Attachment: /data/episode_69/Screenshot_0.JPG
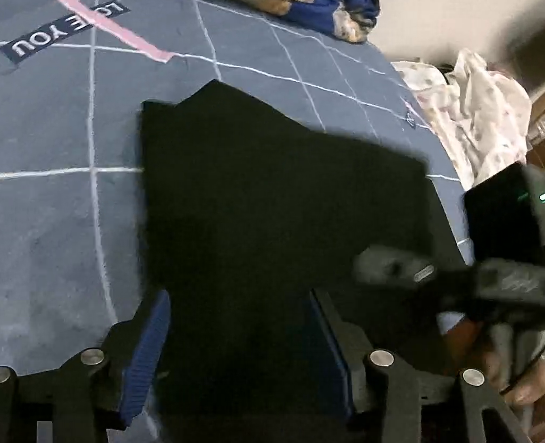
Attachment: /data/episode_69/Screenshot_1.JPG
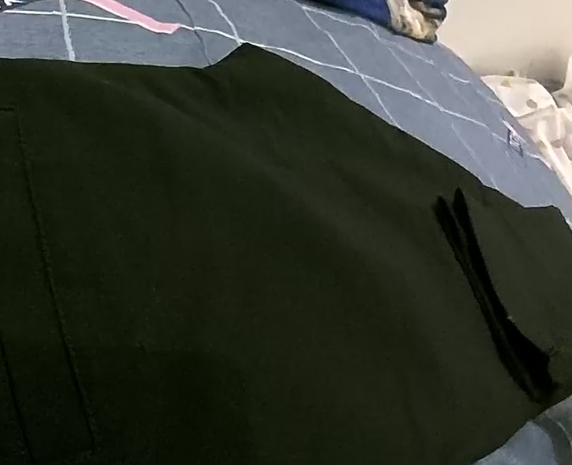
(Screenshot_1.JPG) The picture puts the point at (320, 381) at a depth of 15.3 centimeters.
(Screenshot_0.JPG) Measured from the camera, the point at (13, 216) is 13.5 centimeters away.
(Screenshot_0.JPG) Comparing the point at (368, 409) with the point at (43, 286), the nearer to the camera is the point at (368, 409).
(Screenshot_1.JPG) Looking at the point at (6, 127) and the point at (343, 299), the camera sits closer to the point at (6, 127).
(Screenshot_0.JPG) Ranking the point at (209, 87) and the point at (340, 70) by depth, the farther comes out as the point at (340, 70).
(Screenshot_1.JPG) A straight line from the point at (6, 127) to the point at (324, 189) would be 13.8 centimeters long.
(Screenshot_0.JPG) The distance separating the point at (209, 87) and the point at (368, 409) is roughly 24.9 centimeters.
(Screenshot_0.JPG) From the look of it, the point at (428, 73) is 92.5 centimeters from the camera.
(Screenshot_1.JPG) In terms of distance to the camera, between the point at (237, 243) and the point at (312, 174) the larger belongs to the point at (312, 174).
